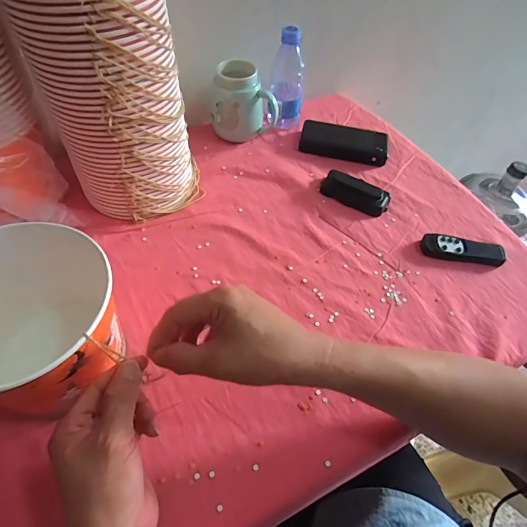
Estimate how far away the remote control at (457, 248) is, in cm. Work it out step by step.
Opposite edges: (419, 243), (506, 257)
Actual span across the line of sight ≈ 12.5 cm
Span in the image = sqrt((506 - 419)^2 + (257 - 243)^2) = 88 px
Focal length ≈ 370 px
Depth = focal length * actual span / span in the image = 370 * 12.5 / 88 = 52.6 cm
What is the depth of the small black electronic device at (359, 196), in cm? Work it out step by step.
Opposite edges: (322, 180), (387, 206)
Actual span across the line of sight ≈ 11.1 cm
Span in the image = sqrt((387 - 322)^2 + (206 - 180)^2) = 70 px
Depth = focal length * actual span / span in the image = 370 * 11.1 / 70 = 58.7 cm
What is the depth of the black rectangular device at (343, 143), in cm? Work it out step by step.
Opposite edges: (300, 134), (388, 151)
Actual span across the line of sight ≈ 15.9 cm
Span in the image = sqrt((388 - 300)^2 + (151 - 134)^2) = 90 px
Depth = focal length * actual span / span in the image = 370 * 15.9 / 90 = 65.4 cm
